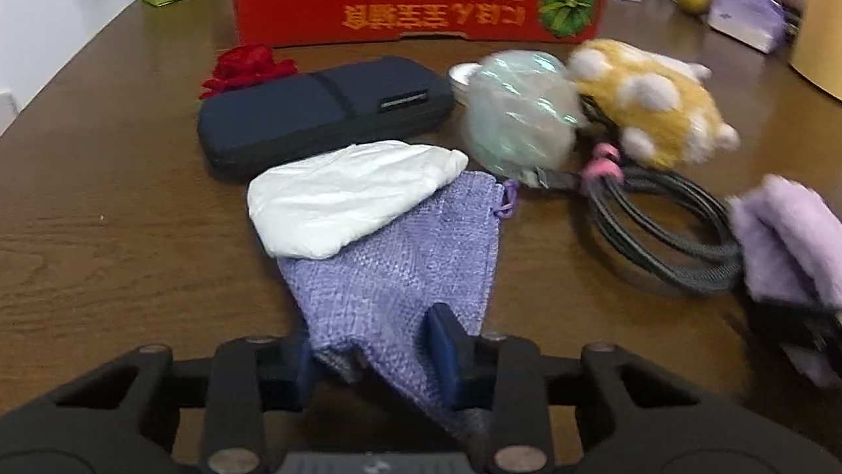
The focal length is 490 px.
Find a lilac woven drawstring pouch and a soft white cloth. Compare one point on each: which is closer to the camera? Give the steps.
Lilac woven drawstring pouch: pixel (366, 298), depth ≈ 14.5 cm
Soft white cloth: pixel (314, 206), depth ≈ 17.8 cm
Comparison: 14.5 < 17.8
Closer: lilac woven drawstring pouch
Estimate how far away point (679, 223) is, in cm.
21.9
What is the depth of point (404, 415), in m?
0.145
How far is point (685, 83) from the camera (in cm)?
21.2
